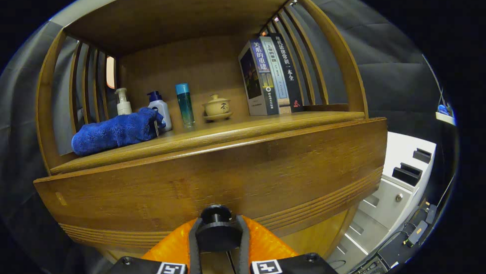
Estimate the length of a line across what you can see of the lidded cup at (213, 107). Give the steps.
True size: about 7.1 cm
Edges: (204, 109), (229, 106)
Size in the image = sqrt((229 - 204)^2 + (109 - 106)^2) = 25 px
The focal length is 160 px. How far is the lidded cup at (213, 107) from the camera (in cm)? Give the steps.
Depth = focal length * true size / size in the image = 160 * 7.1 / 25 = 45.4 cm
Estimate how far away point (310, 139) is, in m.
0.148
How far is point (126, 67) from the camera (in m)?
0.429
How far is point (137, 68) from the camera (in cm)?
43.8
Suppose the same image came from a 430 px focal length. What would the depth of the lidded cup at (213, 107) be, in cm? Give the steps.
Depth = focal length * true size / size in the image = 430 * 7.1 / 25 = 122.1 cm
